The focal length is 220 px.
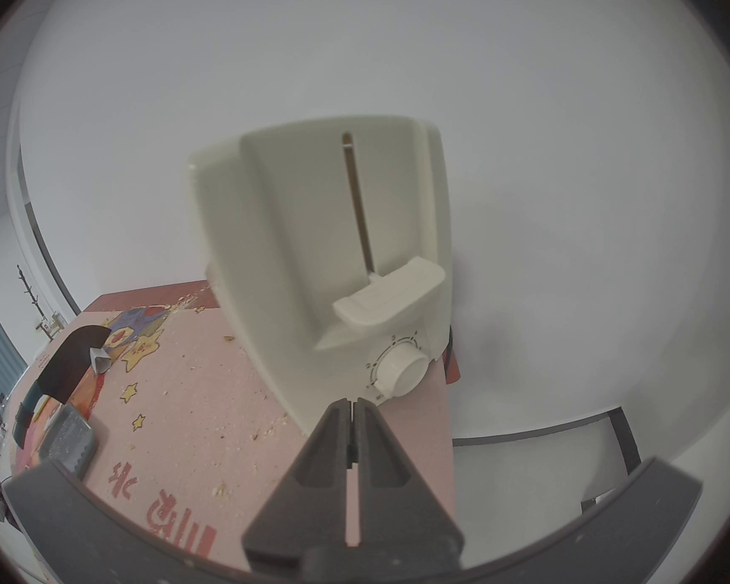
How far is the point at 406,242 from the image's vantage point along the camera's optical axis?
101mm

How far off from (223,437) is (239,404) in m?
0.03

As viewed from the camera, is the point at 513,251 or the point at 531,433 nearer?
the point at 513,251

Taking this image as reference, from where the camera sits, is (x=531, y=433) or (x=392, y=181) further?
(x=531, y=433)

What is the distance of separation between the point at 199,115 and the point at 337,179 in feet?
1.10

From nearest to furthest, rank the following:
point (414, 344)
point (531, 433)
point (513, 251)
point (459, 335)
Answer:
point (414, 344), point (513, 251), point (459, 335), point (531, 433)

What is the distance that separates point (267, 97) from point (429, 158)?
25.4 cm

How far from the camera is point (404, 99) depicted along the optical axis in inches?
7.33

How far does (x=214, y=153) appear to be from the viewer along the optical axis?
45mm

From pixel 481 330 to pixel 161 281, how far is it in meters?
0.70

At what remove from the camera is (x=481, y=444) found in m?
0.61

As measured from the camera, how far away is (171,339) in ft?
0.75

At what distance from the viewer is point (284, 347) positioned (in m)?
0.08

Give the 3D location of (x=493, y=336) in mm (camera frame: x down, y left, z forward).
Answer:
(79, -228, 349)

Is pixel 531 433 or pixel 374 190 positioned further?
pixel 531 433

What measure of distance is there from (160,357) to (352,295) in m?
0.29

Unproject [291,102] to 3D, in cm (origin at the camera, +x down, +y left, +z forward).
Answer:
(-22.7, 8.5, 19.7)

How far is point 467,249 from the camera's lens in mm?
275

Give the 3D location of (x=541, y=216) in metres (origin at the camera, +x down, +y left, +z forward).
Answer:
(-0.098, -0.231, 0.229)

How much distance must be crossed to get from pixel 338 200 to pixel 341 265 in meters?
0.03

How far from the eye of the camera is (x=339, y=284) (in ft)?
0.28

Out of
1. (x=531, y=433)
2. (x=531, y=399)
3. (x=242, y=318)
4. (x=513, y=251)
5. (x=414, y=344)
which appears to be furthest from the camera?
(x=531, y=433)

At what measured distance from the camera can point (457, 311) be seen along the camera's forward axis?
33.2cm
